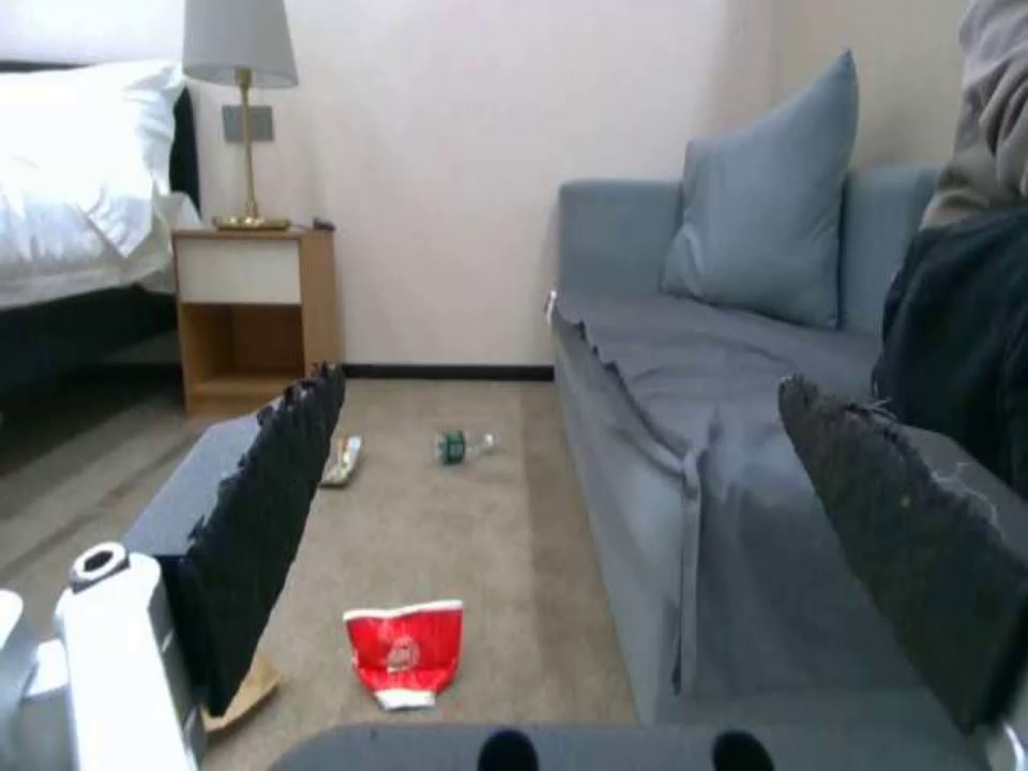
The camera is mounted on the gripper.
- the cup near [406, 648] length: 0.152 metres
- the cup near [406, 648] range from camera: 0.742 metres
